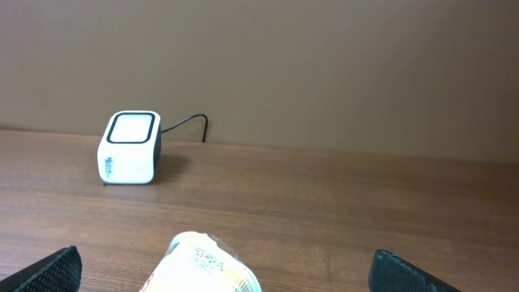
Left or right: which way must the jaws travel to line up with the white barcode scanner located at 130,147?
left

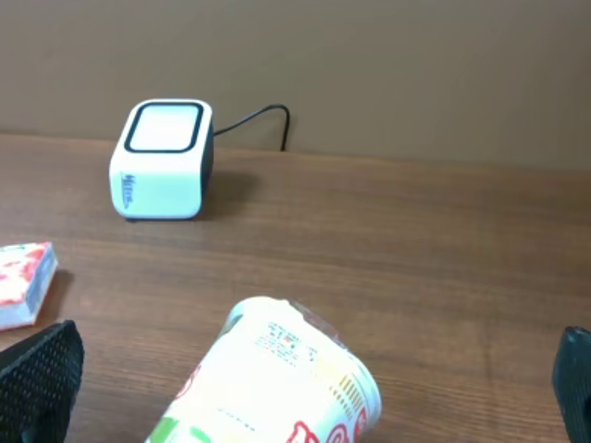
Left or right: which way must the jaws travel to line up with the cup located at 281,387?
left

